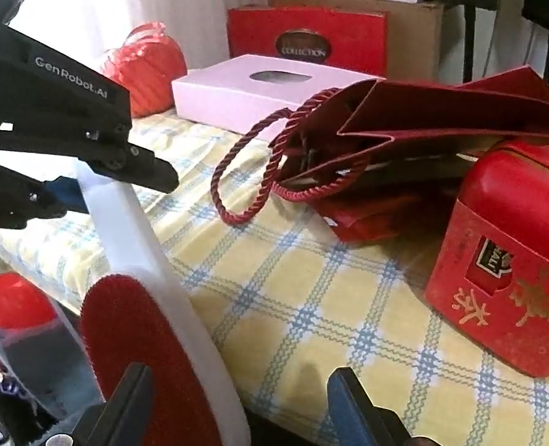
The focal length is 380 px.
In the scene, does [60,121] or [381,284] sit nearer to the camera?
[60,121]

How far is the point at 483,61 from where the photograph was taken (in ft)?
3.061

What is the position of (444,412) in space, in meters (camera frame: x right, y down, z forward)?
(0.069, 0.072, 0.126)

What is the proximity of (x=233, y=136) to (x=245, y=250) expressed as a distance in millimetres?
152

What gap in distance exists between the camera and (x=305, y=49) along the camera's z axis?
2.307 feet

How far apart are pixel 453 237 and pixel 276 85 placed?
216 millimetres

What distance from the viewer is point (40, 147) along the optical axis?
131 mm

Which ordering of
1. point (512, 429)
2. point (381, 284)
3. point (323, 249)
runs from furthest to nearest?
point (323, 249) > point (381, 284) > point (512, 429)

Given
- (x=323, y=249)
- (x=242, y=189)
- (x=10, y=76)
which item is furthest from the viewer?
(x=242, y=189)

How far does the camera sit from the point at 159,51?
0.360m

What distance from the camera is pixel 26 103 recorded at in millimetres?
106

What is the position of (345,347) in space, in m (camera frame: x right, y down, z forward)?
(0.031, 0.052, 0.153)

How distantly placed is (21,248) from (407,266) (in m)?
0.248

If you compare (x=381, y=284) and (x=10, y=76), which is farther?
(x=381, y=284)

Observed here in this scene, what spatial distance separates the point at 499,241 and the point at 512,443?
81 mm

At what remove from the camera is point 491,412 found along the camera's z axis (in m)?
0.124

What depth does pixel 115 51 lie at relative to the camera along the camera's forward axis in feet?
1.159

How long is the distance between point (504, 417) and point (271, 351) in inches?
4.17

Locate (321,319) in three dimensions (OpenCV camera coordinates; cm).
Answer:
(2.1, 4.3, 16.5)

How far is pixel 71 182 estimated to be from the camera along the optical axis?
183 mm

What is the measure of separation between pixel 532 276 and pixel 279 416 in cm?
11.5

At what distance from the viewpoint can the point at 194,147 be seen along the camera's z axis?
304 millimetres

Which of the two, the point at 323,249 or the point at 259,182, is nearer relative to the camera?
the point at 323,249
